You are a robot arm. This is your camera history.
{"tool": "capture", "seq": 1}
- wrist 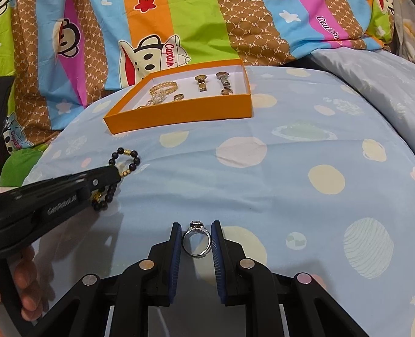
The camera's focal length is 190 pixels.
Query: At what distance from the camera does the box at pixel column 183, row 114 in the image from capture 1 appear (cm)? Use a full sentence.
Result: Looking through the camera, the box at pixel column 183, row 114 in the image from capture 1 is about 22.9 cm away.
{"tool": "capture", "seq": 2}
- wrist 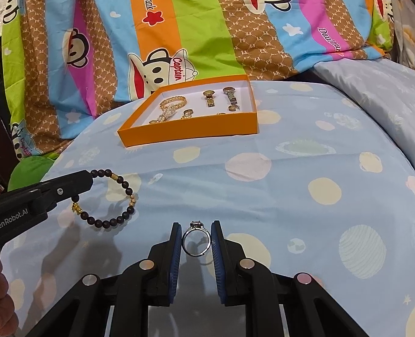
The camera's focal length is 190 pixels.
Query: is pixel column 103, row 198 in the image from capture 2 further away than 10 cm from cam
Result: Yes.
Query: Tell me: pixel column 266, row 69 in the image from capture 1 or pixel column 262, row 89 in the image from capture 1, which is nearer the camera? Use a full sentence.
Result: Comparing how far pixel column 266, row 69 in the image from capture 1 and pixel column 262, row 89 in the image from capture 1 are from the camera, the nearer is pixel column 262, row 89 in the image from capture 1.
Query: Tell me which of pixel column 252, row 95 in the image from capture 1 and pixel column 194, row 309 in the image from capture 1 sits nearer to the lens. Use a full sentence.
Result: Comparing how far pixel column 252, row 95 in the image from capture 1 and pixel column 194, row 309 in the image from capture 1 are from the camera, the nearer is pixel column 194, row 309 in the image from capture 1.
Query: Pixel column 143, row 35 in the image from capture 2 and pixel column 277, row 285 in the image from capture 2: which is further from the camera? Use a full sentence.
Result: Of the two, pixel column 143, row 35 in the image from capture 2 and pixel column 277, row 285 in the image from capture 2, the farther is pixel column 143, row 35 in the image from capture 2.
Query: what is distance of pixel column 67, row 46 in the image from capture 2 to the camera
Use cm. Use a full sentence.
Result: The z-distance from the camera to pixel column 67, row 46 in the image from capture 2 is 42.1 cm.
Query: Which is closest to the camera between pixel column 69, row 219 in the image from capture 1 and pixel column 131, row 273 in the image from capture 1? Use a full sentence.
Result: Pixel column 69, row 219 in the image from capture 1 and pixel column 131, row 273 in the image from capture 1 differ in depth, and the closer of them is pixel column 131, row 273 in the image from capture 1.
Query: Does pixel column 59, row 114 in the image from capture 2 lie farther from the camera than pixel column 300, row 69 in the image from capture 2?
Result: Yes.
